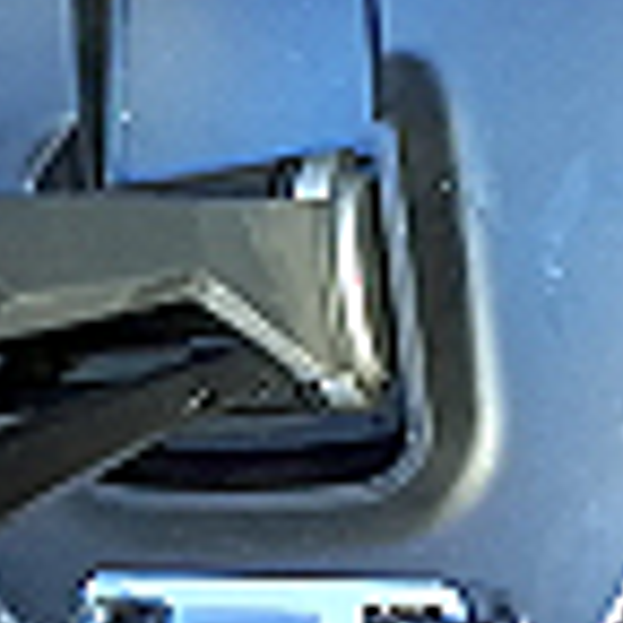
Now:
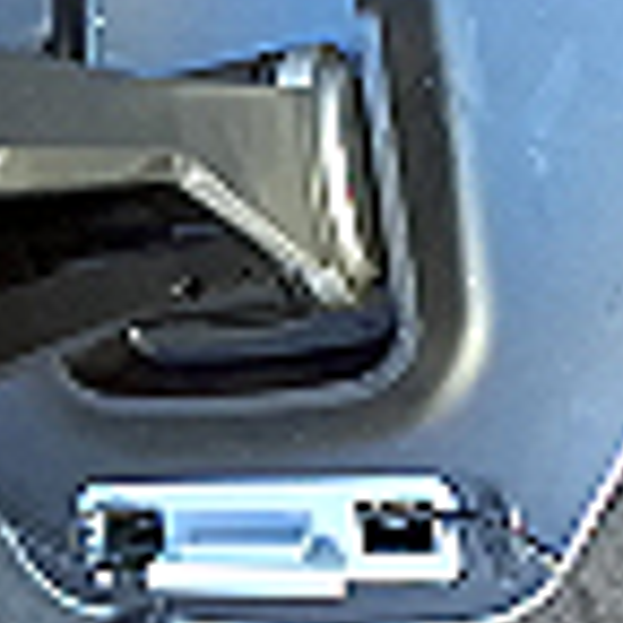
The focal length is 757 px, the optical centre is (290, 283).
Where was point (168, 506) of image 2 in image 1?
[176, 601]
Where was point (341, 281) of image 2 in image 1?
[352, 383]
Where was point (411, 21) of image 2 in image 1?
[427, 129]
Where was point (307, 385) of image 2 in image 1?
[316, 484]
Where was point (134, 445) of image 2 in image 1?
[140, 536]
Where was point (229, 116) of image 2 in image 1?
[249, 232]
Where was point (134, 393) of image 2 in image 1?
[143, 485]
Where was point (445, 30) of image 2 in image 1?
[460, 139]
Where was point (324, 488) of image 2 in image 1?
[333, 590]
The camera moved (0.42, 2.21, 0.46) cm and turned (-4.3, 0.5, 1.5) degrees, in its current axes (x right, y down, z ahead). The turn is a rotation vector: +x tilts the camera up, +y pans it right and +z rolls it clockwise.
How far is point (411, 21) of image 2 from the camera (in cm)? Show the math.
In image 1: (427, 129)
Lens distortion: small
Corrected for the turn = (427, 129) rotated by (4.3, -0.5, -1.5) degrees = (418, 66)
Parallax in y = 66 − 21 = 45 px
Pixels from centre = 66 − 283 = -217 px
Depth = (focal length × move down − pixels from centre × move ahead) ÷ parallax = (757 × 2.21 − (-217) × 0.46) ÷ 45 = (1672.97 − (-99.82)) ÷ 45 = 1772.79 ÷ 45 = 39.4 cm
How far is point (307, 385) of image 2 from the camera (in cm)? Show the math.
In image 1: (316, 484)
Lens distortion: small
Corrected for the turn = (316, 484) rotated by (4.3, -0.5, -1.5) degrees = (313, 424)
Parallax in y = 424 − 385 = 39 px
Pixels from centre = 424 − 283 = 141 px
Depth = (focal length × move down − pixels from centre × move ahead) ÷ parallax = (757 × 2.21 − 141 × 0.46) ÷ 39 = (1672.97 − 64.86) ÷ 39 = 1608.11 ÷ 39 = 41.2 cm
